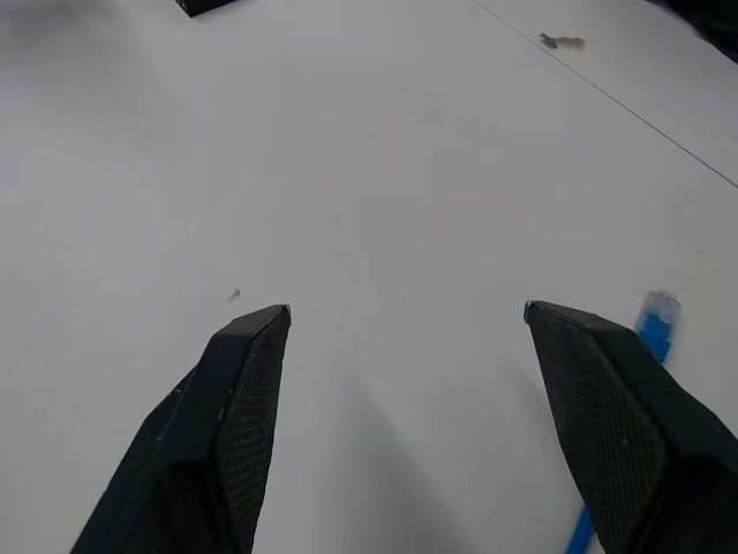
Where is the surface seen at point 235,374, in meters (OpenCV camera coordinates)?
(-0.019, 0.015, 0.068)

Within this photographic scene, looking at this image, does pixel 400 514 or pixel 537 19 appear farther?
pixel 537 19

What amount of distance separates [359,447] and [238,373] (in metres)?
0.10

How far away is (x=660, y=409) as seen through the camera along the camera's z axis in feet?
0.20

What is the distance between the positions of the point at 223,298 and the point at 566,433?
15.1 centimetres

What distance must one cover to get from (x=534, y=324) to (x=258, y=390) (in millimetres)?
61

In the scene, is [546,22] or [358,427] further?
[546,22]

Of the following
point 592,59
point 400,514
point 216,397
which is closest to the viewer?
point 216,397

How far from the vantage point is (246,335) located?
0.08m

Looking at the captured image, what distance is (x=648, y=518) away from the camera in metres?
0.06

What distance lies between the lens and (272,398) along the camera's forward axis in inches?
3.35

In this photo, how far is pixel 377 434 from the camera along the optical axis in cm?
15.4

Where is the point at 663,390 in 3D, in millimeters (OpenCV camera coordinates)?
(42, 16, 64)

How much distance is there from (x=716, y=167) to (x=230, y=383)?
28.1cm

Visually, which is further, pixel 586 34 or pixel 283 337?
pixel 586 34

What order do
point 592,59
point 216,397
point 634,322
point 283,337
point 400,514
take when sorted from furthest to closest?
1. point 592,59
2. point 634,322
3. point 400,514
4. point 283,337
5. point 216,397

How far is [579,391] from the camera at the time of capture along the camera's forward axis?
7.8 centimetres

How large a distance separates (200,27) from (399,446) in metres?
0.30

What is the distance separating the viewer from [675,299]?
0.20m

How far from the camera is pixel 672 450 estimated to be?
57mm

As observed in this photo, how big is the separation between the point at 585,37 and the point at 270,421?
33.2 centimetres

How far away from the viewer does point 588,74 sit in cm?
28.1

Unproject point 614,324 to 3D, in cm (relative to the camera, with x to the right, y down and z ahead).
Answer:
(4.3, 0.8, 7.8)
